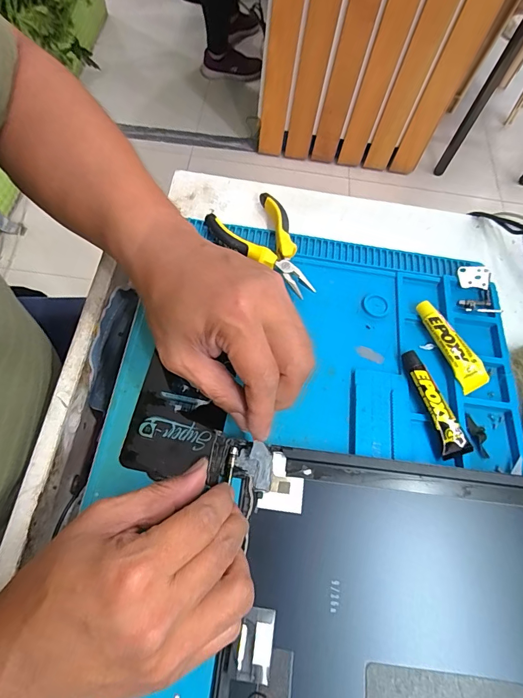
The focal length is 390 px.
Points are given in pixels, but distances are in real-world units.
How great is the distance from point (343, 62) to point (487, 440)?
1403 mm

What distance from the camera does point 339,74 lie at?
1.316 m

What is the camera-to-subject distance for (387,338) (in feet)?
1.117

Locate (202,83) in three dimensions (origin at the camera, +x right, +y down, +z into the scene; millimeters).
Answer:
(-260, -1168, 1724)

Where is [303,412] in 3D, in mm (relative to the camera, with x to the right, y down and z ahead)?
(33, 50, 310)

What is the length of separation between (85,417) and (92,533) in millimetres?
169

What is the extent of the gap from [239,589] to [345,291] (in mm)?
249

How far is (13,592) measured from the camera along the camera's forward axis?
0.619 ft

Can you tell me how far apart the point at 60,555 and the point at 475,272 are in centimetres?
37.8

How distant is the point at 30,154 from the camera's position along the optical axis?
29.6cm

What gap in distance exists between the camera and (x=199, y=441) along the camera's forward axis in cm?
29.1

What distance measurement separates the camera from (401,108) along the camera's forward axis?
1349 mm

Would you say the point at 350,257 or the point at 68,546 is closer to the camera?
the point at 68,546

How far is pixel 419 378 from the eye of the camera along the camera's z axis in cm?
31.0

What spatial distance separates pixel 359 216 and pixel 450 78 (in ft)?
4.030

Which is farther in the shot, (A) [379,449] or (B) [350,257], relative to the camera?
(B) [350,257]

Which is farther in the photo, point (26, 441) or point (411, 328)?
point (411, 328)

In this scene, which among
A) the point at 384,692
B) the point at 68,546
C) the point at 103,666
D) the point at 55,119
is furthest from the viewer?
the point at 55,119

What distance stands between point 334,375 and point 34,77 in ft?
1.061

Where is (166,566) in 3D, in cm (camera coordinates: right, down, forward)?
(-4.5, 10.2, 18.4)

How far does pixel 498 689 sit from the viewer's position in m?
0.229

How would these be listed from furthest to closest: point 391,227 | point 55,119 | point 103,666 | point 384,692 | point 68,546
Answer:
point 391,227 → point 55,119 → point 384,692 → point 68,546 → point 103,666

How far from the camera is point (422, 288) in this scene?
0.367 metres
